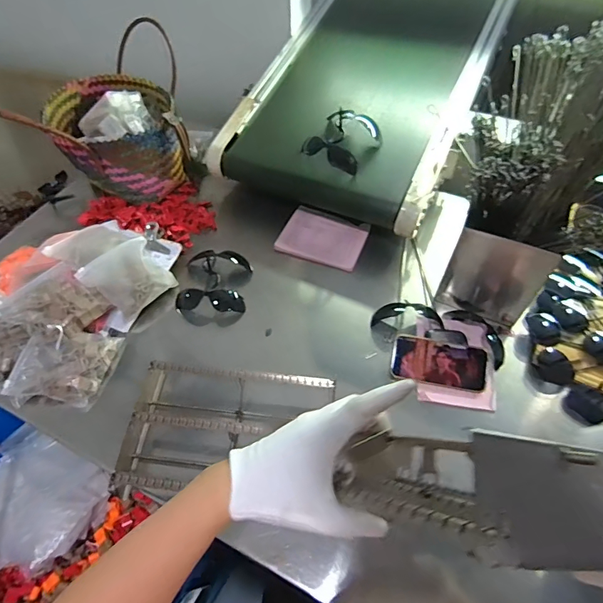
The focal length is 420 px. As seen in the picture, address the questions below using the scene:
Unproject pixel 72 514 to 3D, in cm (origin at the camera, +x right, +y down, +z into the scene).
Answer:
(-40.6, 37.9, 74.5)

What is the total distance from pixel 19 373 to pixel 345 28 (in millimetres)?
1077

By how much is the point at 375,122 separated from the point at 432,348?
0.510m

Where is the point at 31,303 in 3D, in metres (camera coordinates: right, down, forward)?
(-0.474, 0.004, 0.738)

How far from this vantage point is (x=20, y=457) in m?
0.835

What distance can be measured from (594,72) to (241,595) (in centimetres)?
144.3

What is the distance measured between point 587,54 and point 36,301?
3.019ft

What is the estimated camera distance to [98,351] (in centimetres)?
73.5

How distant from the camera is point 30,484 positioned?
2.503 ft

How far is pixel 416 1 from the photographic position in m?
1.061

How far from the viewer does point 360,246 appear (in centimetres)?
90.4

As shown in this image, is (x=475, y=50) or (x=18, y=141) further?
(x=18, y=141)

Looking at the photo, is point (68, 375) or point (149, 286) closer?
point (68, 375)

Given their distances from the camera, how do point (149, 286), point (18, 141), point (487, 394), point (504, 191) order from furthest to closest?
point (18, 141)
point (149, 286)
point (487, 394)
point (504, 191)

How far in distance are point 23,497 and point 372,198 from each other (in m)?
0.854

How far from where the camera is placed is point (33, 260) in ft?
2.671

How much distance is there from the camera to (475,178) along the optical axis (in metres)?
0.586

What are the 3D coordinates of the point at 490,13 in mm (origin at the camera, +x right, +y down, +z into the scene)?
(470, -717, 1047)

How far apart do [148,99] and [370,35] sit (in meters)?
0.601

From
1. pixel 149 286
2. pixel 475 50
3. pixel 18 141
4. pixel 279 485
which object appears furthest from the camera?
pixel 18 141

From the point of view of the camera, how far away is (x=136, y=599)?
32.9 centimetres

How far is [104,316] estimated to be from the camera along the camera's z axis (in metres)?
0.781

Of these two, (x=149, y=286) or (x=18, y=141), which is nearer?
(x=149, y=286)
